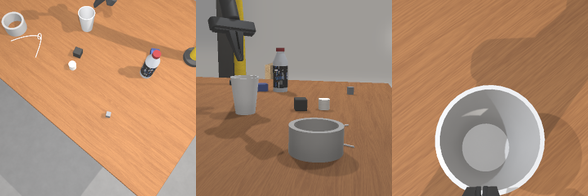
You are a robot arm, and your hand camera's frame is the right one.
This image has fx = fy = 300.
Work out how far pixel (467, 168) is from the cup at (490, 138). Use cm. Answer: 4.2 centimeters.
Which is farther away in this picture, pixel (441, 135) or pixel (396, 8)? Answer: Pixel (396, 8).
How far away from the viewer does the cup at (490, 138) sit in cm? Answer: 28.6 centimeters.
